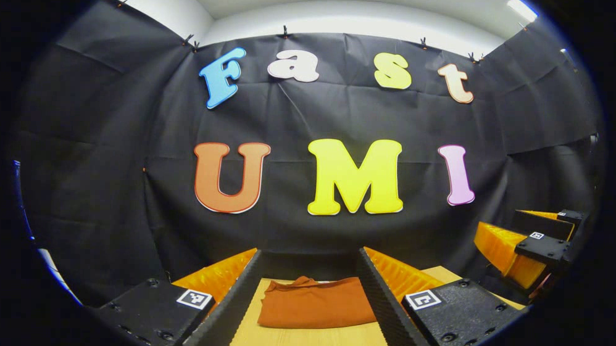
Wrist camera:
Let me know the depth of pixel <292, 219>. Use millimetres. No need to be exact. Don't use digits.

six hundred thirty-five millimetres

Which is the closer of the two, pixel <394, 111> or the rust-orange garment @ <317, 306>?

the rust-orange garment @ <317, 306>

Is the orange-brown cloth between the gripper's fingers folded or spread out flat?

It looks folded

How far from the camera would you say pixel <221, 59> is (millimetres)? No need to be exact. Don't use digits.

seven hundred thirty-eight millimetres

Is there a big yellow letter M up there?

Yes, there is.

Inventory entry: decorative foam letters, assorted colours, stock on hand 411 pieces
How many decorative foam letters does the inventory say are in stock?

The inventory lists 411 pieces in stock.

please estimate depth for the black cloth wall @ <317, 128>
Use millimetres. No need to be exact. Don't use digits.

six hundred seventy-one millimetres

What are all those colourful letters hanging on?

A black cloth backdrop

